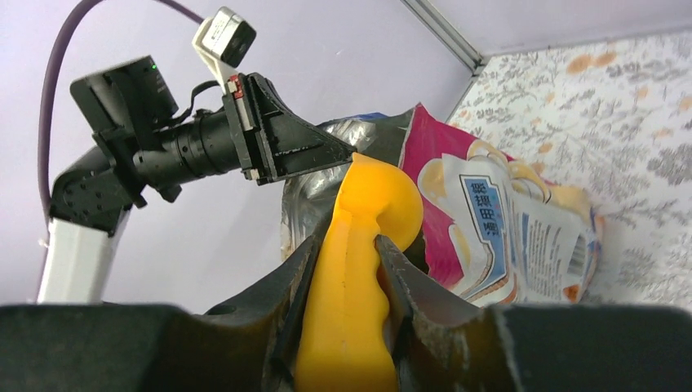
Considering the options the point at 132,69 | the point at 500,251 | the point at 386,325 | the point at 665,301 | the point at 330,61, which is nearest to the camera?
the point at 386,325

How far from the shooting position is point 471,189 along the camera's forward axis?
0.881 feet

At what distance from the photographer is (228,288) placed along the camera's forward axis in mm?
826

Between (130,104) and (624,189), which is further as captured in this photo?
(624,189)

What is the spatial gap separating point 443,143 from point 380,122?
5.7 centimetres

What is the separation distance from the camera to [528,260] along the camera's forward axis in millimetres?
310

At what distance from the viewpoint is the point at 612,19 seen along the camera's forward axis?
53.3 centimetres

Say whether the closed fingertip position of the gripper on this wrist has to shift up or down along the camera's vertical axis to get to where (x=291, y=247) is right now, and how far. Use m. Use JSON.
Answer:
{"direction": "down", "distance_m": 0.025}

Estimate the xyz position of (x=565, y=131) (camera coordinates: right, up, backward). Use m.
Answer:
(0.330, 0.104, -0.533)

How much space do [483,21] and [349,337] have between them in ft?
2.641

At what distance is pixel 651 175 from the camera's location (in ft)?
1.339

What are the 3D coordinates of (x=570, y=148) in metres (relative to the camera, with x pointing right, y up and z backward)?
(0.324, 0.076, -0.514)

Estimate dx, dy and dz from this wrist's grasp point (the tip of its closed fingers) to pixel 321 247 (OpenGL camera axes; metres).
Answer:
(-0.010, 0.000, 0.015)

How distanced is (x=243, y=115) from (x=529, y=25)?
0.603 m

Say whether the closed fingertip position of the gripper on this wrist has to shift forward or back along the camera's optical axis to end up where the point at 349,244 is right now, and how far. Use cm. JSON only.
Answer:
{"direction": "back", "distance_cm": 2.5}

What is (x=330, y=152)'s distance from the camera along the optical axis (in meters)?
0.334

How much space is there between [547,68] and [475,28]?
7.98 inches

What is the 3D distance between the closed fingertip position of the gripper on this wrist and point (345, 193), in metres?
0.036

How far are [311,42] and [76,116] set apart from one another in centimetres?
46.5

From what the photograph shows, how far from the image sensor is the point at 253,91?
31.6cm

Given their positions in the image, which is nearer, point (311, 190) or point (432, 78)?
point (311, 190)

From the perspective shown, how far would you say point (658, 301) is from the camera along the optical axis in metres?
0.346

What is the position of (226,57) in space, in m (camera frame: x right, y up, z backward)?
(-0.111, 0.128, -0.316)

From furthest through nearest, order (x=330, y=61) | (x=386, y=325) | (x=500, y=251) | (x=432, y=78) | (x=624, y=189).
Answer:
(x=432, y=78) → (x=330, y=61) → (x=624, y=189) → (x=500, y=251) → (x=386, y=325)

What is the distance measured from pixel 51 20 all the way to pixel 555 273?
32.60 inches

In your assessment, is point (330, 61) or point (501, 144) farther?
point (330, 61)

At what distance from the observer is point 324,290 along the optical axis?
0.097 meters
